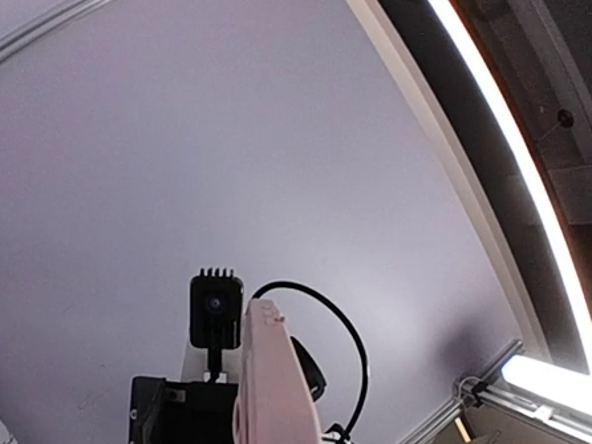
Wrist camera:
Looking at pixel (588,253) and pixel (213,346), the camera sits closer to pixel (213,346).
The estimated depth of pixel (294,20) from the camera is 79 cm.
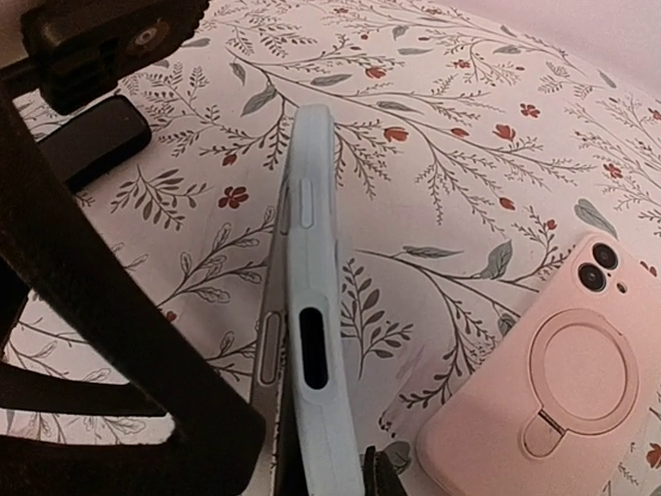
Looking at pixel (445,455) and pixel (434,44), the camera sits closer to pixel (445,455).
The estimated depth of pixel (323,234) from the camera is 10 cm.
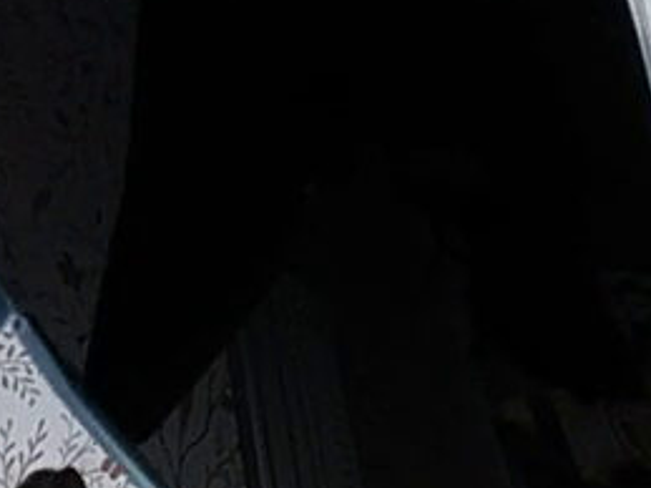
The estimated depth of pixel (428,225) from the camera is 7 cm.
